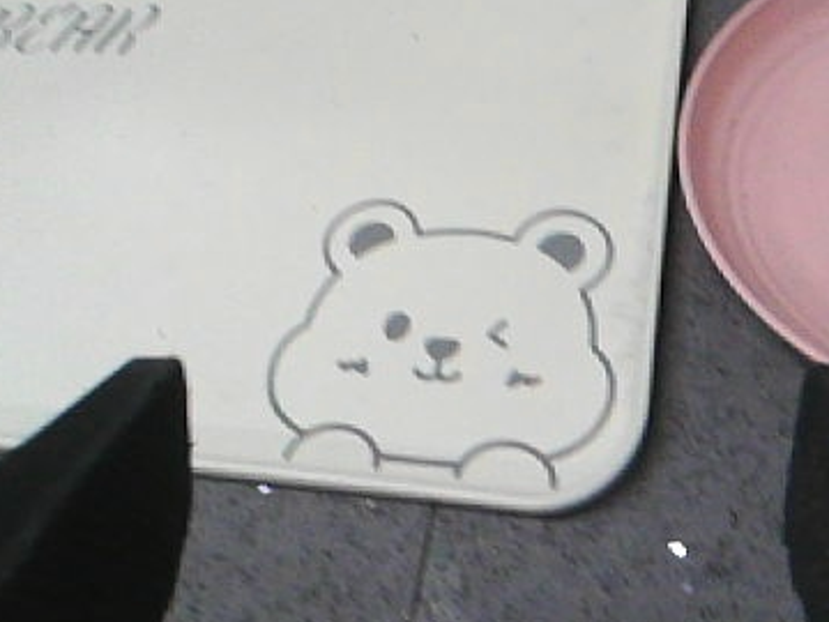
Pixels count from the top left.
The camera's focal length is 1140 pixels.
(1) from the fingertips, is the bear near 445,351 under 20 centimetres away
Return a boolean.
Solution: false
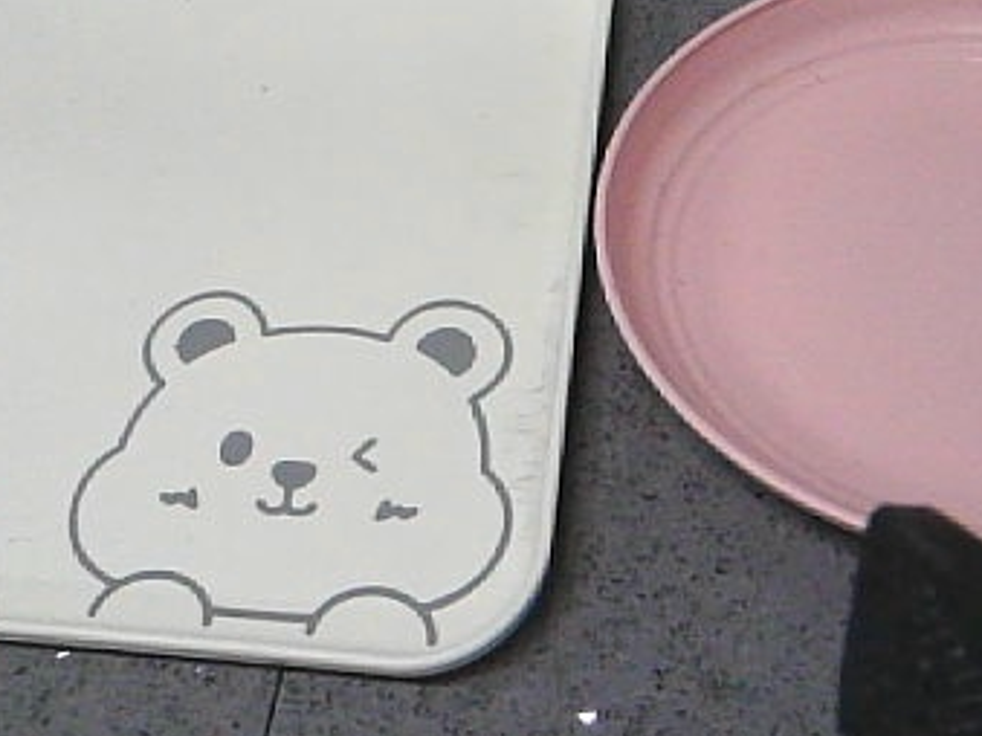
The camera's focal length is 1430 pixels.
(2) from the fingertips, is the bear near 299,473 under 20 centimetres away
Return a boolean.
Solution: false
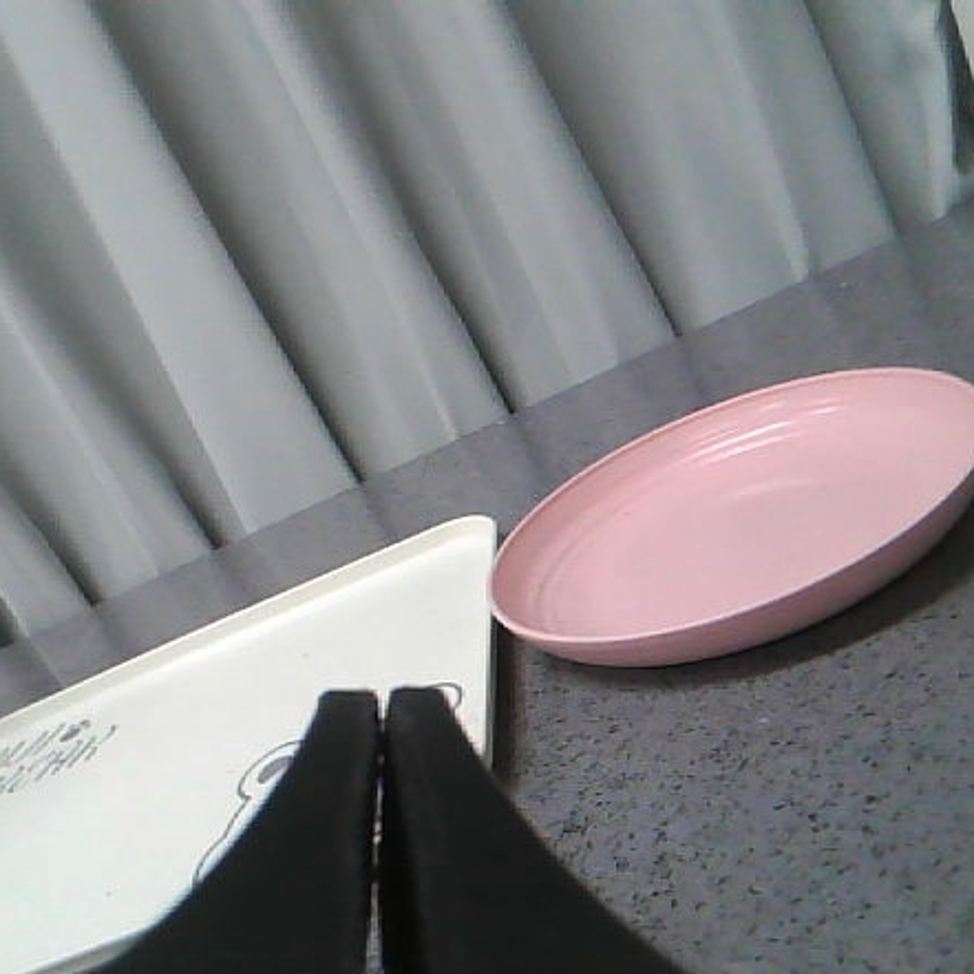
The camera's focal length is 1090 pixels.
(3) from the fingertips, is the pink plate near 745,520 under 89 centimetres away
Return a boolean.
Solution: true
